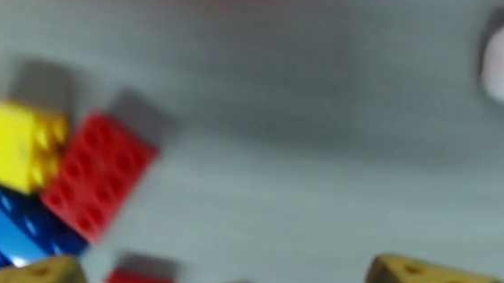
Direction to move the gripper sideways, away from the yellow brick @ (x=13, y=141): right.
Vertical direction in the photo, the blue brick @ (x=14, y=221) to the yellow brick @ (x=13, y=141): up.
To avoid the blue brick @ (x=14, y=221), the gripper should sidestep right.
